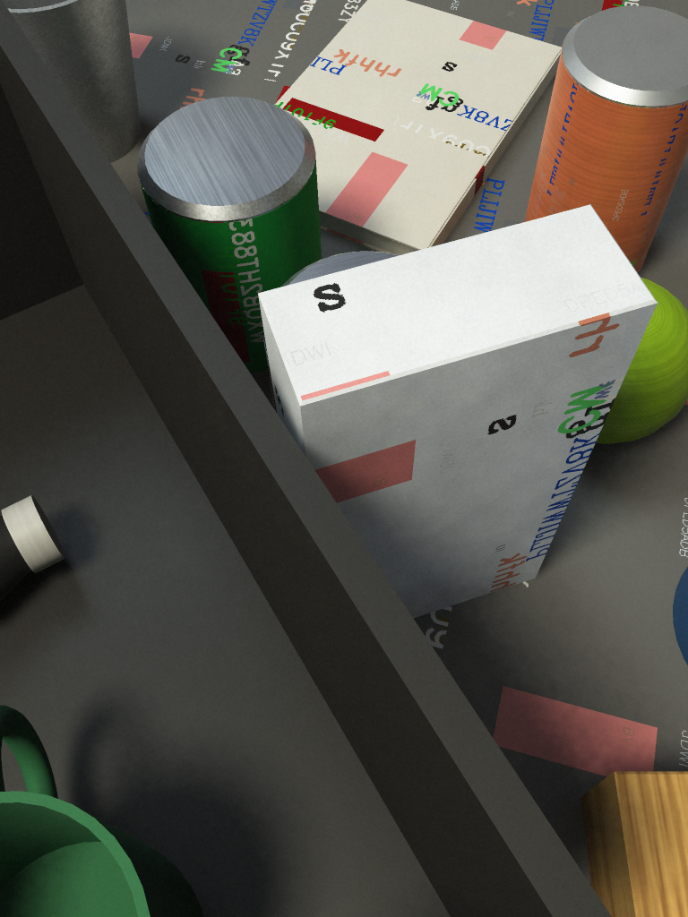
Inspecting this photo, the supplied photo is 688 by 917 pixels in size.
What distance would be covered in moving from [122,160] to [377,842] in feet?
1.314

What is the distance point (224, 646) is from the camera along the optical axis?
358 millimetres

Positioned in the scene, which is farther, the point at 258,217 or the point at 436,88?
the point at 436,88

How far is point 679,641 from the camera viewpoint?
35.6 cm

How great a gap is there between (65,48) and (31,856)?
0.373m

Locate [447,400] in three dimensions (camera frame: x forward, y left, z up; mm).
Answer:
(224, -27, 15)

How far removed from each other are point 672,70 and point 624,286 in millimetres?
190

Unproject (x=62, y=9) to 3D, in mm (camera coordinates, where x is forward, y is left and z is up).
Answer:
(417, 136, 217)

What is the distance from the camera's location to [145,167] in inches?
13.79

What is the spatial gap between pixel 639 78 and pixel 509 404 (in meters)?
0.198

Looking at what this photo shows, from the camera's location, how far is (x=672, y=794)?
0.279 metres

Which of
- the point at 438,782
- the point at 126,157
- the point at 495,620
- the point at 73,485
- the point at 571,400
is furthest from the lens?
the point at 126,157

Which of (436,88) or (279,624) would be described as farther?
(436,88)

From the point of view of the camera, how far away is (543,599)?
369 mm

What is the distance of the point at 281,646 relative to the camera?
358 mm

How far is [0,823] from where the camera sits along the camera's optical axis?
0.263m

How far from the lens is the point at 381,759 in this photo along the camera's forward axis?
10.83 inches
